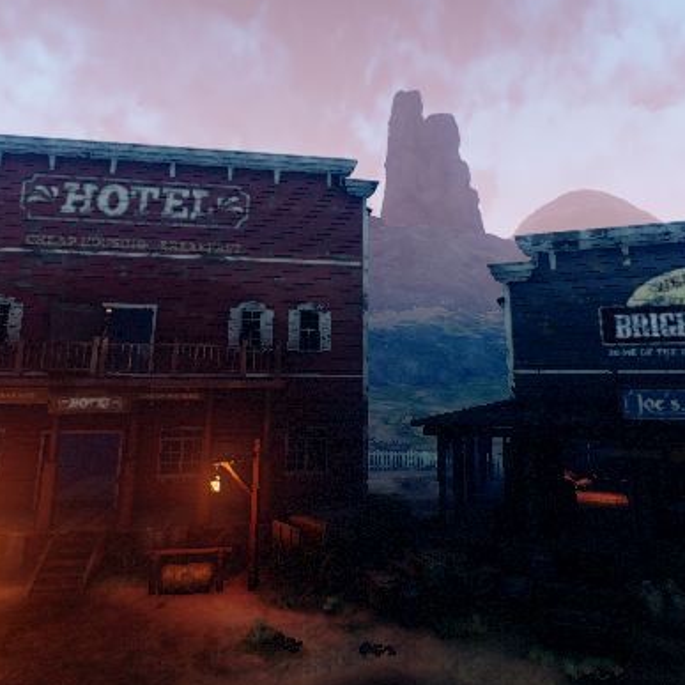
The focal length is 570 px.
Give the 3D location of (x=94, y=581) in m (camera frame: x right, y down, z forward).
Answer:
(-5.91, 5.54, 14.83)

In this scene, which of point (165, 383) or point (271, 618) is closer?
point (271, 618)

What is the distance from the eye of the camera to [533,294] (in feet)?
52.9

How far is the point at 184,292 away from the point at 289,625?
436 inches

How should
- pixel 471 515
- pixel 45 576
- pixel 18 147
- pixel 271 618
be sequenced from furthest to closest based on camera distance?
pixel 18 147, pixel 471 515, pixel 45 576, pixel 271 618

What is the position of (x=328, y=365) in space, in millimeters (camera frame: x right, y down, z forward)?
(-473, 640, 19977)

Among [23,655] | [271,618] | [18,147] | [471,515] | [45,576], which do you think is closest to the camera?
[23,655]

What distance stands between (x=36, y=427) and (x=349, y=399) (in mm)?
9900

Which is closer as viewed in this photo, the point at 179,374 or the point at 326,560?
the point at 326,560

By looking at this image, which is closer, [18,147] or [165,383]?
[165,383]

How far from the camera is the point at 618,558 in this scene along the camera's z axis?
13.4 meters

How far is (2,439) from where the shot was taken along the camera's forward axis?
60.3ft

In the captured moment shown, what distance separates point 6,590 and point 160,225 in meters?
11.0

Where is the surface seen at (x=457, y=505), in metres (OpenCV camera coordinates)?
(3.32, 4.50, 17.08)

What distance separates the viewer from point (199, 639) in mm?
11729

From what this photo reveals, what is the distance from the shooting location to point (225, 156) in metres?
19.7

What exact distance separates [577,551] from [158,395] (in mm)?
11141

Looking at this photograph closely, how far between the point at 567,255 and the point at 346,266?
7727 mm

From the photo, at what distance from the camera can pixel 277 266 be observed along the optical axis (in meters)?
20.0

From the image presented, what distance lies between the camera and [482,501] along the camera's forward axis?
1936 cm

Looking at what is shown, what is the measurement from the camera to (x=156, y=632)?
1205 cm

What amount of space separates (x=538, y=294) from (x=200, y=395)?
9.94m

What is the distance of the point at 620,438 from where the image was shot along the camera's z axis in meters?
13.3
